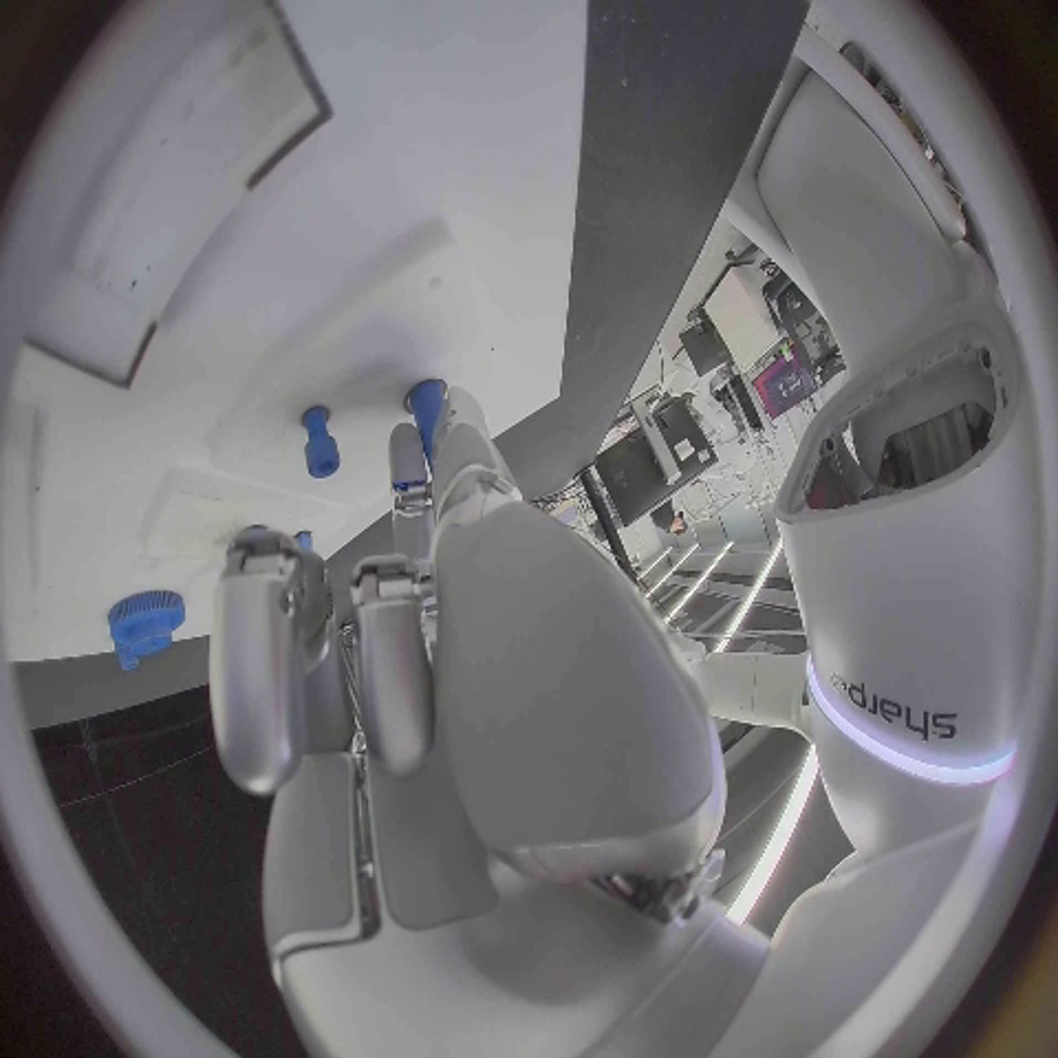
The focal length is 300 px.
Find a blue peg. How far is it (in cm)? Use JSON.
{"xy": [322, 441], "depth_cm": 9.7}
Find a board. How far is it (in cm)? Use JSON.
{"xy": [386, 338], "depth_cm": 9.5}
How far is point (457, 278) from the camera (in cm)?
9.2
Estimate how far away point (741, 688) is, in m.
0.345
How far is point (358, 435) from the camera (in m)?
0.129
